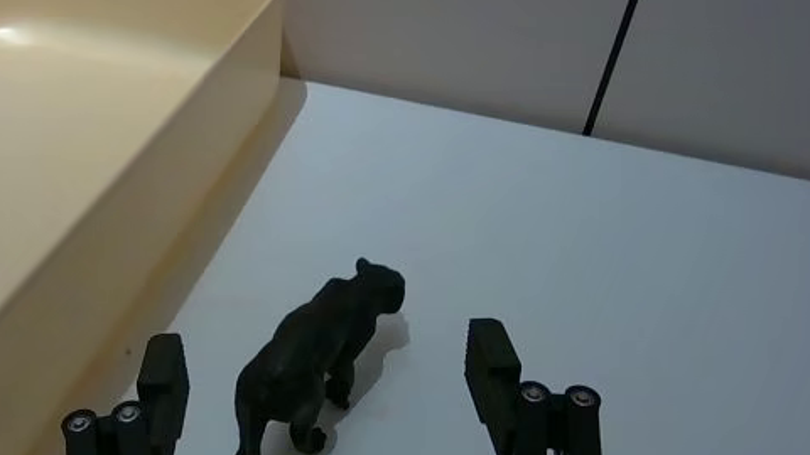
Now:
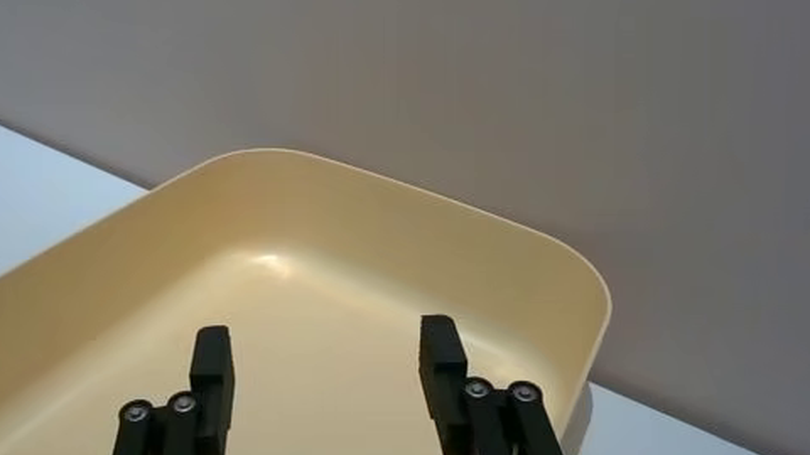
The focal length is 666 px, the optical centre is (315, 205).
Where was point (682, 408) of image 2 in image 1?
[380, 90]
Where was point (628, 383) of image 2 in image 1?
[337, 79]
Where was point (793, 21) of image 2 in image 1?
out of view
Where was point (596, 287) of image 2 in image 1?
out of view
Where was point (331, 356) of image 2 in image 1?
[70, 97]
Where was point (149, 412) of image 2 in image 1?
on the gripper
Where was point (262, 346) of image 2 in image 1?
[2, 100]
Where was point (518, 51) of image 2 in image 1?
out of view
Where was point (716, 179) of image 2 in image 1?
out of view
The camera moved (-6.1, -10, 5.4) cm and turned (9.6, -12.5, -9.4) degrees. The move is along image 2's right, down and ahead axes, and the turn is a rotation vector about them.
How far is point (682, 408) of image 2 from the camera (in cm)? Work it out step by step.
Same point in image 1: (380, 90)
Lens distortion: small
With the camera's turn undone = (380, 90) rotated by (-9.6, 12.5, 9.4) degrees = (540, 225)
Disparity in y = 225 - 408 = -183 px
Pixels from centre = 225 - 205 = 20 px
Depth = (focal length · move down - pixels from centre · move ahead) / disparity = (666 · (-10) - 20 · 5.4) / (-183) = (-6660 - 108) / (-183) = -6768 / (-183) = 37.0 cm
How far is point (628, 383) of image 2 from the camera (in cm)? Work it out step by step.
Same point in image 1: (337, 79)
Lens distortion: small
With the camera's turn undone = (337, 79) rotated by (-9.6, 12.5, 9.4) degrees = (496, 207)
Disparity in y = 207 - 383 = -176 px
Pixels from centre = 207 - 205 = 2 px
Depth = (focal length · move down - pixels from centre · move ahead) / disparity = (666 · (-10) - 2 · 5.4) / (-176) = (-6660 - 10.8) / (-176) = -6670.8 / (-176) = 37.9 cm
